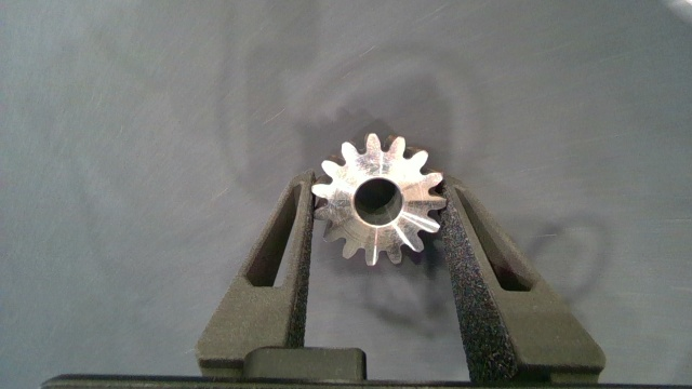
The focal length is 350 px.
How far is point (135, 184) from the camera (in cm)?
14.3
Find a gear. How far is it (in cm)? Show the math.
Pixel: (393, 215)
Endpoints: (372, 134), (383, 250)
Span in pixels = √((383 - 372)² + (250 - 134)²) = 117 px
Physical span ≈ 3.8 cm
Depth = focal length × physical span / span in pixels = 350 × 3.8 / 117 = 11.4 cm
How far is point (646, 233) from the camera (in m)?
0.14
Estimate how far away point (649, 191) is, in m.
0.14
